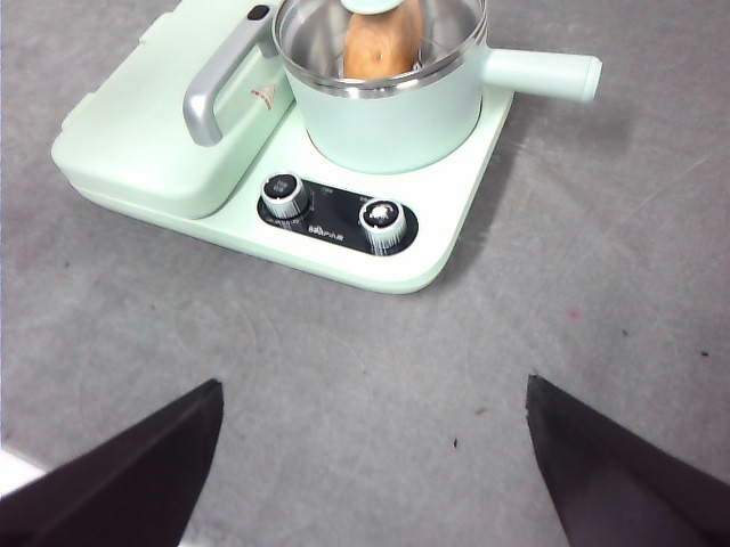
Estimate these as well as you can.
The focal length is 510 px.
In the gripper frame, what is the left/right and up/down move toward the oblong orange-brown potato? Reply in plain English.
Needs 0.1 inches to the right and 3.5 inches up to point at the oblong orange-brown potato.
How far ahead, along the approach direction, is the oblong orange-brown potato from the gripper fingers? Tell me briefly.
12.2 inches ahead.
